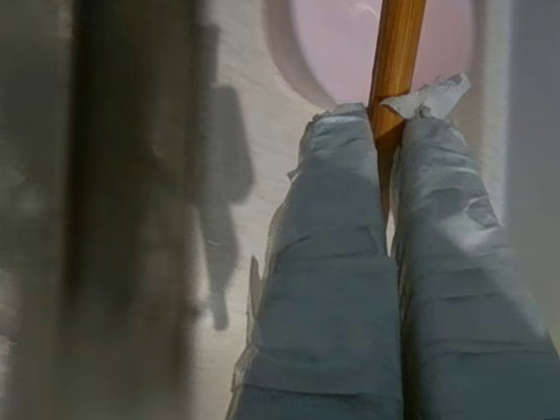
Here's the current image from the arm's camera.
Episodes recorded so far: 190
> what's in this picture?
A wrist camera view of two tape-wrapped gripper fingers around a wooden stick, with a round pink object behind it on a pale surface and a blurry dark vertical band at left.
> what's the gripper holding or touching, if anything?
a wooden stick
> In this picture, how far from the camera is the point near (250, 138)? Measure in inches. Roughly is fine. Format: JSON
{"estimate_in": 15}
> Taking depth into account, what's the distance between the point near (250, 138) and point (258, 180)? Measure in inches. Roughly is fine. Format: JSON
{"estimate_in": 1}
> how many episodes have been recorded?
190 episodes
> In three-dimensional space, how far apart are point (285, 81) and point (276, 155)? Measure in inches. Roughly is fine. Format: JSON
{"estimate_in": 2}
